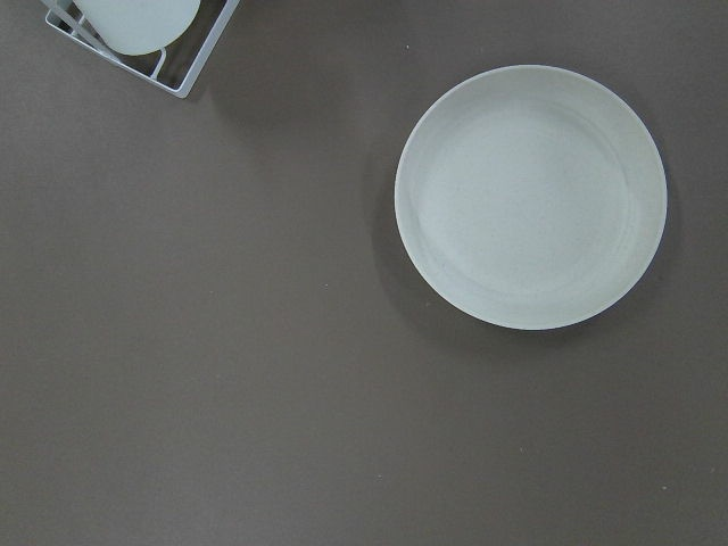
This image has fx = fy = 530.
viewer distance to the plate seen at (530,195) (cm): 41.6
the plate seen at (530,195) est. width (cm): 20.6
